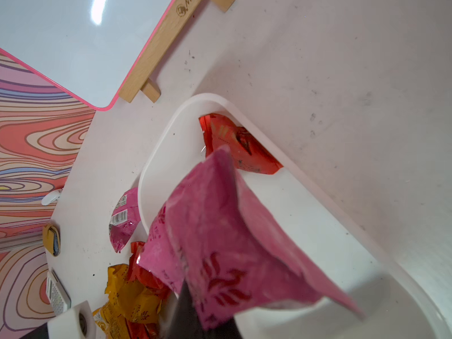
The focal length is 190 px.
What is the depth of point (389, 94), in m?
0.153
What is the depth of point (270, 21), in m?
0.214
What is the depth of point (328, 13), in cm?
18.0
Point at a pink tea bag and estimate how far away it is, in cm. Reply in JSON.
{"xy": [125, 214], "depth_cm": 29.0}
